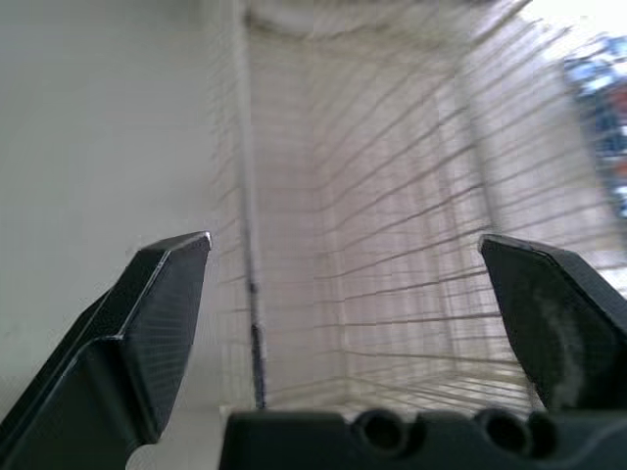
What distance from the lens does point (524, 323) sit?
0.079 m

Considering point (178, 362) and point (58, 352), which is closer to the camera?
point (58, 352)

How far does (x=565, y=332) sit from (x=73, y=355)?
82 millimetres

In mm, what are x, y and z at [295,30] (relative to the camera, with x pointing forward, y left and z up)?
(260, 14, 142)

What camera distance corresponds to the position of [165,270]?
0.073 metres

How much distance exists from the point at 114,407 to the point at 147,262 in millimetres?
25

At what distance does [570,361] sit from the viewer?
66 millimetres

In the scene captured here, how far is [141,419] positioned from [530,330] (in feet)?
0.252

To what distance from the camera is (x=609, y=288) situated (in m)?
0.066

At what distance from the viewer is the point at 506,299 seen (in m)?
0.088

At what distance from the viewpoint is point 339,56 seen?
0.266 meters

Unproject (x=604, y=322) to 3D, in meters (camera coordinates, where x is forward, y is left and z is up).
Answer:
(0.060, -0.046, -0.014)

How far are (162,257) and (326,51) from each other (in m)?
0.236

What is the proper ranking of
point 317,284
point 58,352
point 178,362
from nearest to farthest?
point 58,352
point 178,362
point 317,284

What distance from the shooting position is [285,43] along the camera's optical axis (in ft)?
0.840

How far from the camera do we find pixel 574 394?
2.55 inches

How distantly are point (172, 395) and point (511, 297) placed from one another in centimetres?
7.5

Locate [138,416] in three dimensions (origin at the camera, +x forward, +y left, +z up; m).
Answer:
(0.066, 0.031, -0.032)

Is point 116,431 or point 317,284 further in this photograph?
point 317,284

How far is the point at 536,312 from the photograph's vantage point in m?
0.076

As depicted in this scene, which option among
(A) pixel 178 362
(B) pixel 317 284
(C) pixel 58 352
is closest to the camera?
(C) pixel 58 352

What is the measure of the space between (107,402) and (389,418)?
1.76 inches
